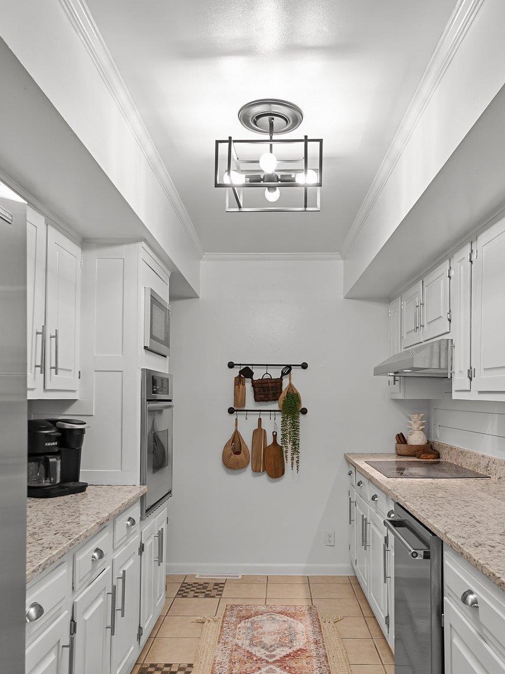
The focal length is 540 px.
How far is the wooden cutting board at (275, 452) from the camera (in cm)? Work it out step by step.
Edge pixels: (272, 433), (277, 478)
Actual span ~ 34.7 cm
Apparent span = sqrt((277 - 272)**2 + (478 - 433)**2) = 45 px
Depth = focal length * actual span / apparent span = 540 * 34.7 / 45 = 416.4 cm
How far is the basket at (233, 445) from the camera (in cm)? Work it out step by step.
Edge pixels: (236, 420), (236, 470)
Actual span ~ 38.1 cm
Apparent span = 470 - 420 = 50 px
Depth = focal length * actual span / apparent span = 540 * 38.1 / 50 = 411.5 cm
